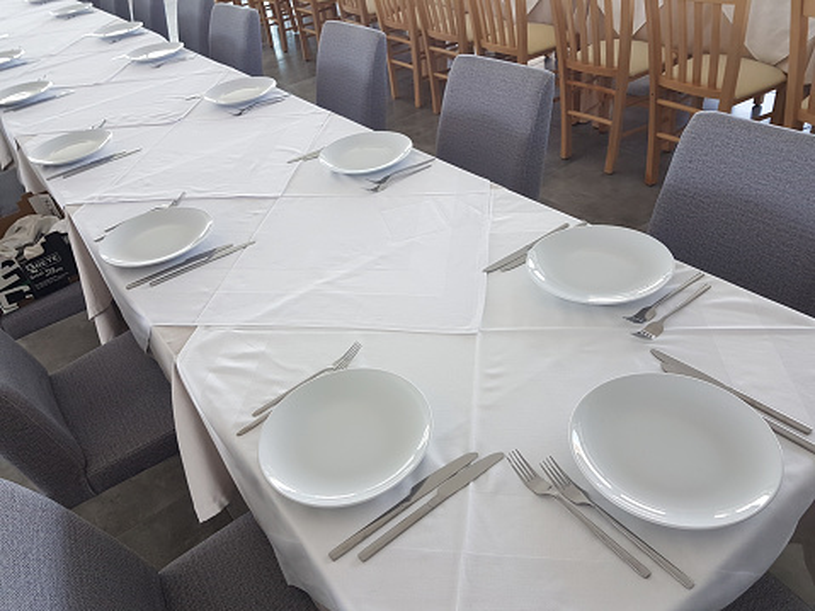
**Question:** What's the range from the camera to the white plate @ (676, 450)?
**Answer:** 1.18 m from the camera.

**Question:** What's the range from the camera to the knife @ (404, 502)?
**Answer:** 1.20 m from the camera.

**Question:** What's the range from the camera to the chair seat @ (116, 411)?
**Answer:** 1.88 m from the camera.

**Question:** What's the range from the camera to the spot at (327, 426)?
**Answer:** 1.30 m from the camera.

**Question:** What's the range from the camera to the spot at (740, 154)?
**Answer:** 1.65 m from the camera.

